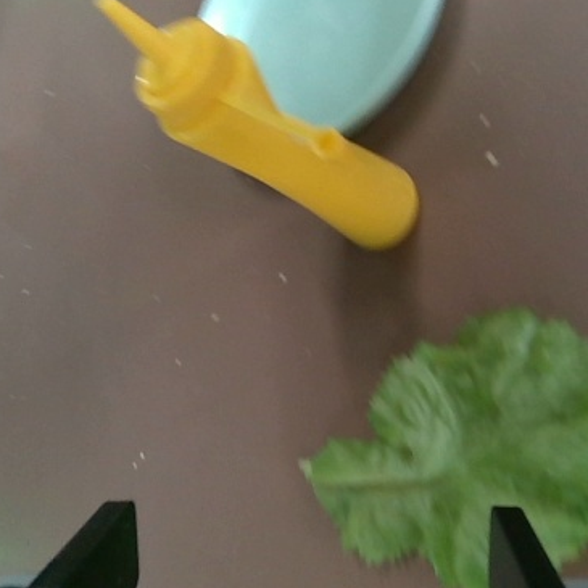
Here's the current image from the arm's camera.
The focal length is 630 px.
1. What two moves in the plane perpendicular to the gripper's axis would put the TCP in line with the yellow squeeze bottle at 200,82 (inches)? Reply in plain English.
The sideways and vertical offset from the gripper's axis to the yellow squeeze bottle at 200,82 is 1.7 inches left and 5.0 inches up.
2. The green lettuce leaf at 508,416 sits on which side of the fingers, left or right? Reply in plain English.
Relative to the end effector, the green lettuce leaf at 508,416 falls on the right.
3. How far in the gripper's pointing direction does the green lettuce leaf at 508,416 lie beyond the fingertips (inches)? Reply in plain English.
To be level with the green lettuce leaf at 508,416, the gripper must still advance 4.1 inches.
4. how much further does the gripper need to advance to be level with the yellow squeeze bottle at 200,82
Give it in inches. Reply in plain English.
The along-axis distance from the fingertips to the yellow squeeze bottle at 200,82 works out to 2.6 inches.
